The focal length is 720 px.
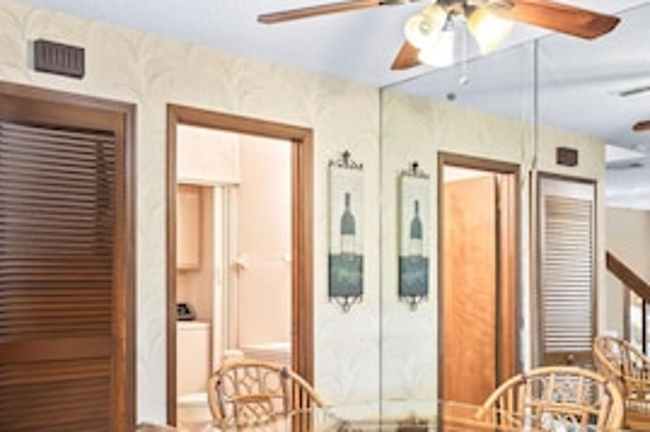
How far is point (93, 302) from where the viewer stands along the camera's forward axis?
11.4ft

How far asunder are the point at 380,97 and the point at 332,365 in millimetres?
1831

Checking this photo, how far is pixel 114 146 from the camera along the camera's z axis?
363 cm

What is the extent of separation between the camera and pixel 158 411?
365cm

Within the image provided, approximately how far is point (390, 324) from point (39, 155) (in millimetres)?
2536

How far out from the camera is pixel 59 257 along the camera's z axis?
339cm

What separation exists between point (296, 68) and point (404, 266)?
150 cm

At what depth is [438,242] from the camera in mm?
5103

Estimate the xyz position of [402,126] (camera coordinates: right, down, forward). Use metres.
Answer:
(0.50, -0.58, 5.01)

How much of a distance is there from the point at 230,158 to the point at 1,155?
9.35ft

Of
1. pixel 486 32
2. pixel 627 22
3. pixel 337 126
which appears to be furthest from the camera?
pixel 337 126

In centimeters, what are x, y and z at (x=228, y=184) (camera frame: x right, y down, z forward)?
(-82, -24, 601)

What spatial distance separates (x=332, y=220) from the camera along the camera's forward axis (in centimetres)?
462

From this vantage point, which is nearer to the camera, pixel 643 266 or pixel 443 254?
pixel 643 266

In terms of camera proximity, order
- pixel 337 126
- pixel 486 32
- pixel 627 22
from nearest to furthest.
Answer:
pixel 486 32 < pixel 627 22 < pixel 337 126

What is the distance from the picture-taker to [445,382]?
16.7ft

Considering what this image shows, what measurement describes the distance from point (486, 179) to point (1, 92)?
3077 millimetres

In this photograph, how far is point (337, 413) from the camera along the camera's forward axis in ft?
9.76

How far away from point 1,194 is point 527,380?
96.4 inches

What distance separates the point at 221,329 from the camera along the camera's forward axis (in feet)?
19.1

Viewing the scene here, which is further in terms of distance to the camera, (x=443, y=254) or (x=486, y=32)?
(x=443, y=254)

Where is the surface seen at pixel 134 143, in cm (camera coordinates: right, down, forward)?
(-99, -36, 369)
